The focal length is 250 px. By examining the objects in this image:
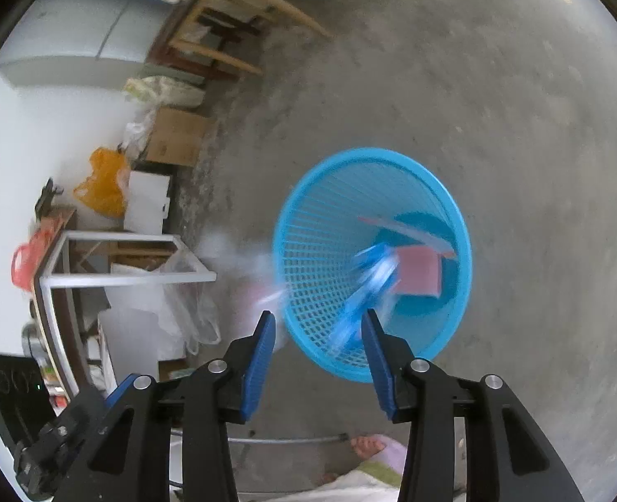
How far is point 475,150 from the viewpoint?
0.332 m

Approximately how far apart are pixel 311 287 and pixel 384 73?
48.2cm

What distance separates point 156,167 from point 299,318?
1469 millimetres

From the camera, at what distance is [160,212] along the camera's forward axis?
1.364 meters

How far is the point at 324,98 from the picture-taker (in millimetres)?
566

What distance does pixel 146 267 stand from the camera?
122.9cm

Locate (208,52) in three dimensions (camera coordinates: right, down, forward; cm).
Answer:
(-36.0, -69.8, 64.0)

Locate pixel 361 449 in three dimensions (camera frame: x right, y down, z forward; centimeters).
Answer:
(11.0, 43.0, 41.9)

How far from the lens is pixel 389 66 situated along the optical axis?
437 millimetres

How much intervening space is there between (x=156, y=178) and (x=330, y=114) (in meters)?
1.221

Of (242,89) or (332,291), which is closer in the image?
(332,291)

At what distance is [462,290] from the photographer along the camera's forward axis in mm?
213

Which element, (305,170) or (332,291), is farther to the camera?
(305,170)

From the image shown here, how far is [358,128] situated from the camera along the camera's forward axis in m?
0.496

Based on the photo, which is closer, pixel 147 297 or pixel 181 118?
pixel 181 118

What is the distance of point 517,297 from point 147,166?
1744mm

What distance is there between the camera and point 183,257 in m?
1.053

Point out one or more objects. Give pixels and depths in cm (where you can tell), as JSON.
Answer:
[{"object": "white frame table", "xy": [125, 256], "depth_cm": 119.7}, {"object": "sponge", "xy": [420, 271]}]
